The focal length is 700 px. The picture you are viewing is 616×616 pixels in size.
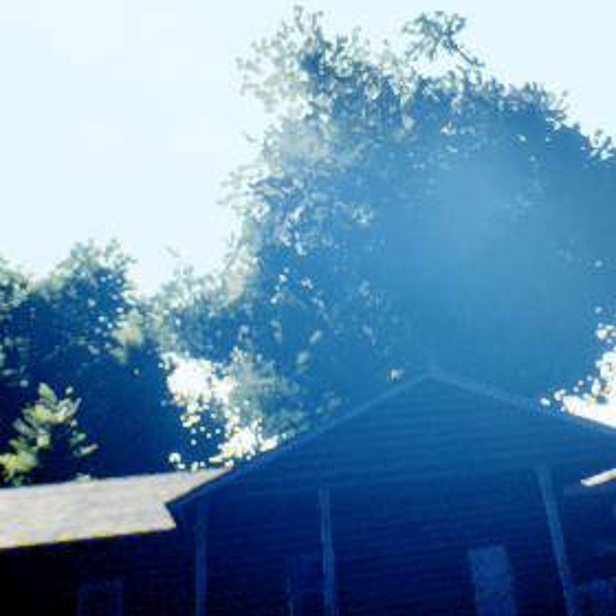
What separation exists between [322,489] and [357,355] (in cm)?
1386

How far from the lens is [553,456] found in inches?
653

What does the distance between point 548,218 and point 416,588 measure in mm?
21182

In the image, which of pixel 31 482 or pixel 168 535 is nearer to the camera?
pixel 168 535

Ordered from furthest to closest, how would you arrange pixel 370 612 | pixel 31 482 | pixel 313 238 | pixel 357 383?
1. pixel 31 482
2. pixel 313 238
3. pixel 357 383
4. pixel 370 612

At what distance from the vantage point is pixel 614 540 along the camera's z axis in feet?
169

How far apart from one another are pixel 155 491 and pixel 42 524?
3588 millimetres

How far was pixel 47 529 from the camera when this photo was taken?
19783 millimetres

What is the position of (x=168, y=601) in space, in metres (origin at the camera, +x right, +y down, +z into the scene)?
(-3.27, 7.00, 19.71)

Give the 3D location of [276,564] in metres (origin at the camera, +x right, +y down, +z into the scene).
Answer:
(-0.66, 6.43, 20.18)

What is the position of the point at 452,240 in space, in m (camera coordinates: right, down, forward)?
(7.12, -3.31, 33.83)

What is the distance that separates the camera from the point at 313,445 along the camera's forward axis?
53.3 feet

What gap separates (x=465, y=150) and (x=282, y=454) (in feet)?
83.3

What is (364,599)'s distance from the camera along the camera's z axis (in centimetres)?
2005

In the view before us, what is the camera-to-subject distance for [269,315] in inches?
1259

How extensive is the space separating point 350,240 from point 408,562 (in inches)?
538

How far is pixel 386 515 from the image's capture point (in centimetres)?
2080

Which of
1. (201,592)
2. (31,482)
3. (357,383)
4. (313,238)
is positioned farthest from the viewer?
(31,482)

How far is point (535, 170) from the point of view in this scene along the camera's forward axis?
39.1m

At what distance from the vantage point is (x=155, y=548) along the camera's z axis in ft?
65.9

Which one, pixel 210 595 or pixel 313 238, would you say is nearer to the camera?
pixel 210 595

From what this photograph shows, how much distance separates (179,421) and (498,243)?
167 feet
